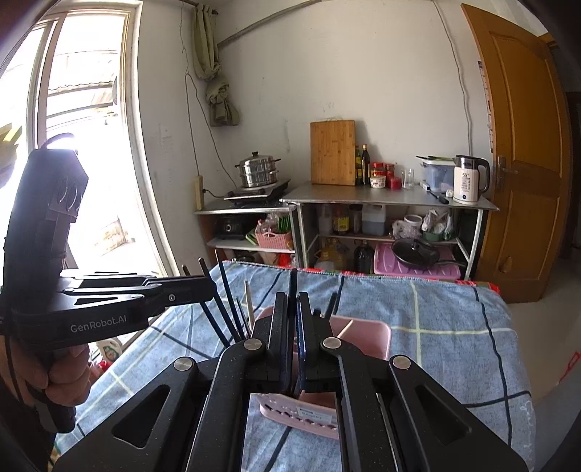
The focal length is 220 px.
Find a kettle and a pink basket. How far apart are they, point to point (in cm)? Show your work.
Kettle: pixel (467, 176), depth ≈ 77.9 cm
Pink basket: pixel (269, 240), depth ≈ 132.8 cm
Offset across the image ≈ 101.5 cm
Depth offset = 132.8 − 77.9 = 54.9 cm
Total distance = √(offset across the image² + depth offset²) = √(101.5² + 54.9²) = 115.4 cm
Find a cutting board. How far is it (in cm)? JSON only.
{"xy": [331, 138], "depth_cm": 133.8}
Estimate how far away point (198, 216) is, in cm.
145.6
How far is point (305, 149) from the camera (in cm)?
147.8
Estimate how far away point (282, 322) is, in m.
0.093
